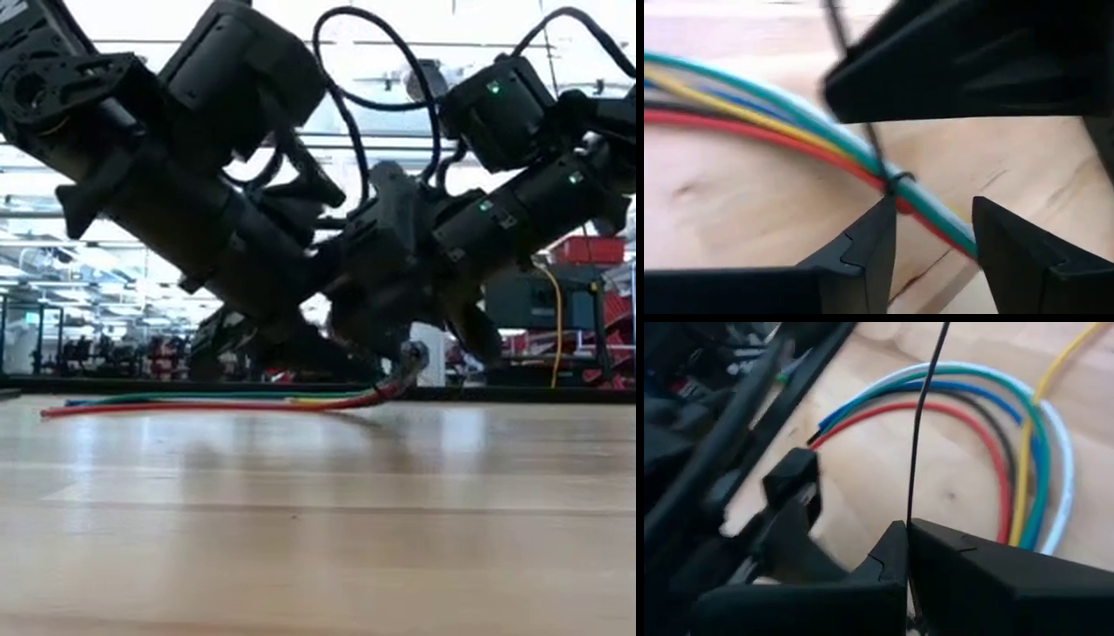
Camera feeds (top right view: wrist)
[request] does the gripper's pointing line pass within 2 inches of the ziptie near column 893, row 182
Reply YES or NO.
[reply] YES
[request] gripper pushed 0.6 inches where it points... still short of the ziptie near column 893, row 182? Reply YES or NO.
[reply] YES
